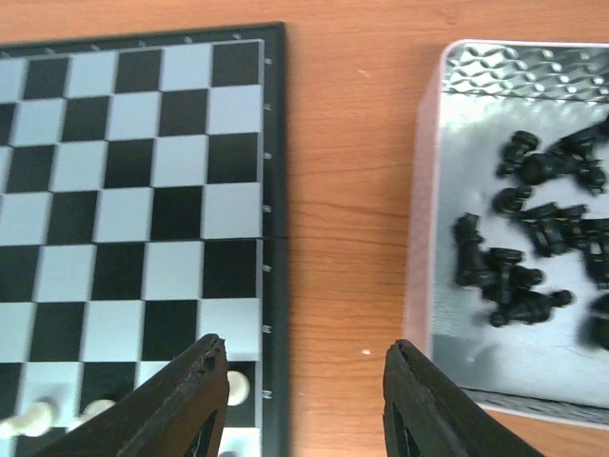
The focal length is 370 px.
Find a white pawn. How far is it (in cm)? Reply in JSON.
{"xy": [238, 381], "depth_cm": 18.2}
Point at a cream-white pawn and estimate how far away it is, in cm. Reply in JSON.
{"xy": [39, 418], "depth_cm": 18.1}
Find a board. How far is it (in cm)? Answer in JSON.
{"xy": [145, 207], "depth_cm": 21.3}
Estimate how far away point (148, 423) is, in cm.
5.4
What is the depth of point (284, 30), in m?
0.236
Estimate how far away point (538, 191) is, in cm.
21.2
